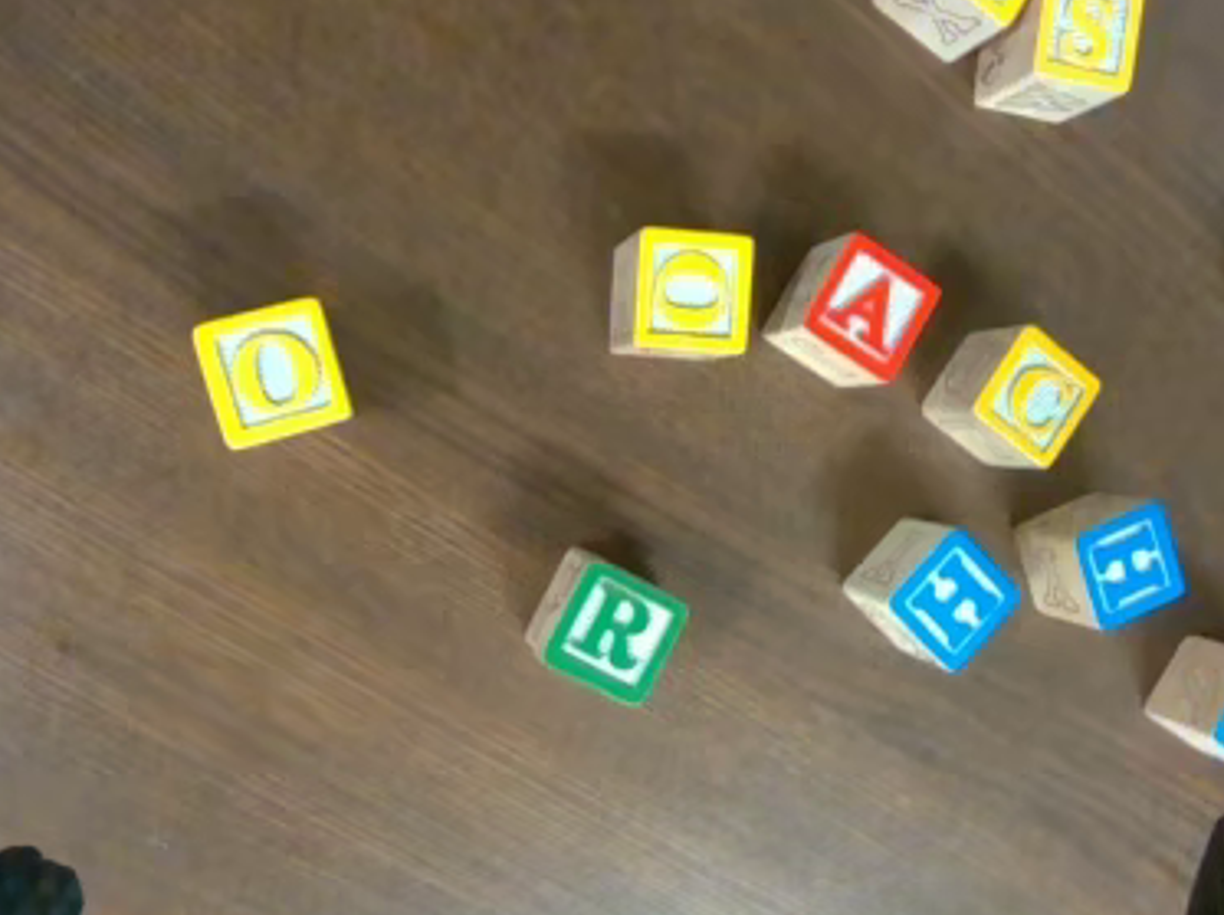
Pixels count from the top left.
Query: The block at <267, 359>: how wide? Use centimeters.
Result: 3.1 centimeters
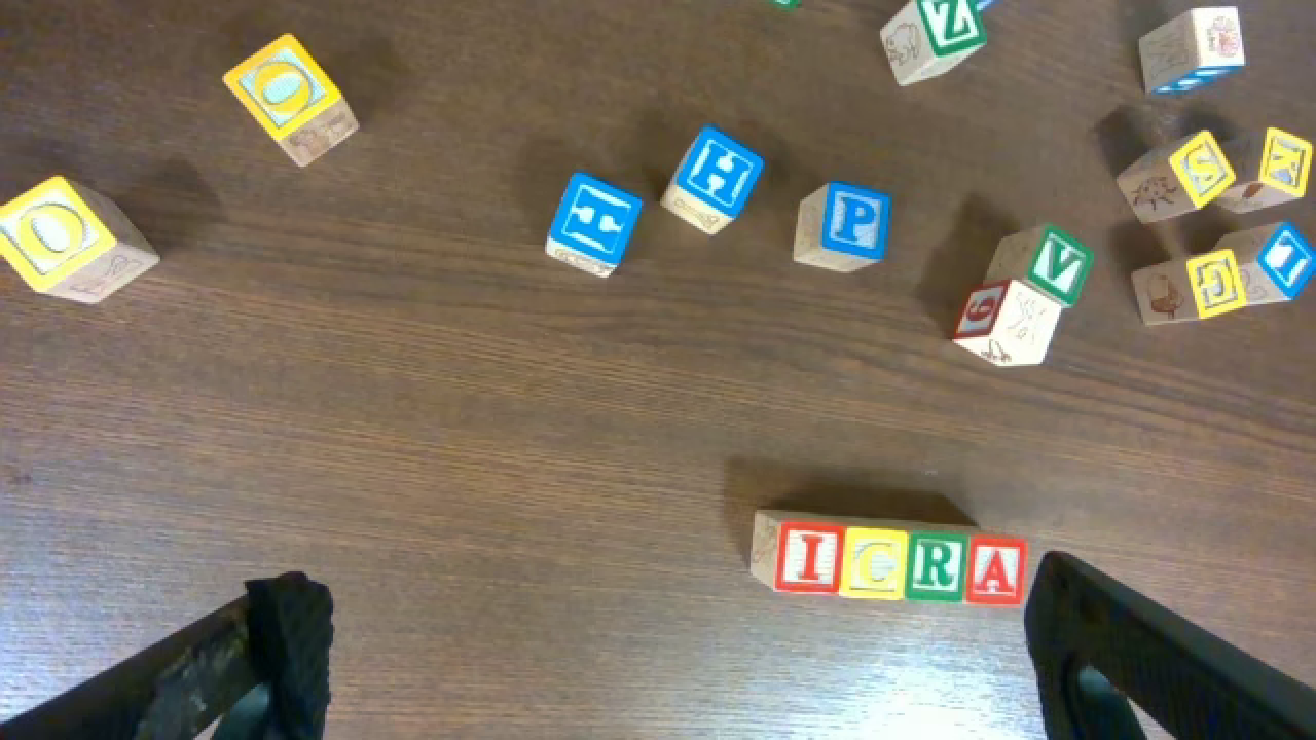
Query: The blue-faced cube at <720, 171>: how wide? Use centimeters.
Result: 3.2 centimeters
